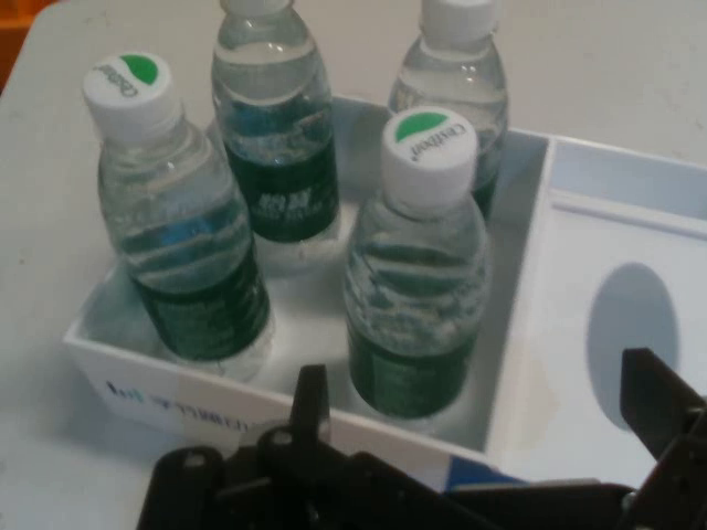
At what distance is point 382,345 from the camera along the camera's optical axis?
274 mm

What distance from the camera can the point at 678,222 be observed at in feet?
1.11

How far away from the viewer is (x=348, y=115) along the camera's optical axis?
16.09 inches

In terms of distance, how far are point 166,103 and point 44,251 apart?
24.0cm

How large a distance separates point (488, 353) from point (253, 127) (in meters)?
0.18

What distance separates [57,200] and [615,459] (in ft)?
1.24

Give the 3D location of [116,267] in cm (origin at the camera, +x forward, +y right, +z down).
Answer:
(32.2, -11.4, 0.2)

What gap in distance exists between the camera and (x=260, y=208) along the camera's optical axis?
36.8cm

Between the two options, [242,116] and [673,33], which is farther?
[673,33]

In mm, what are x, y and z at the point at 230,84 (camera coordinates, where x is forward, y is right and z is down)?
(311, -57, -84)

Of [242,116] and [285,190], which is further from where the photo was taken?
[285,190]

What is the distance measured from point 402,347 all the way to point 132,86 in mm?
141

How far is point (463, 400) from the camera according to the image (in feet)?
1.18

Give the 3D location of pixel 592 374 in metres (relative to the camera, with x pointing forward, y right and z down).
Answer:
(0.292, 0.103, 0.048)

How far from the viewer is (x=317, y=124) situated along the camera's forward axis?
334 millimetres

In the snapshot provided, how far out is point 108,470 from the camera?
345 mm

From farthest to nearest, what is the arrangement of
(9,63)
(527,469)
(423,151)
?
(9,63) > (527,469) > (423,151)

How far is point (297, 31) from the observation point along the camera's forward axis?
0.31 meters

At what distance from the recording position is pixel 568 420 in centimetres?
27.9

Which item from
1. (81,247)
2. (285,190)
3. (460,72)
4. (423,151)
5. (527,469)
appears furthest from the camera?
(81,247)

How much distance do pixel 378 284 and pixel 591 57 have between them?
15.38 inches

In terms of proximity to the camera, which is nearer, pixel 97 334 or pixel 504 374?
pixel 504 374

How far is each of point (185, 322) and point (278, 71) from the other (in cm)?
12.4
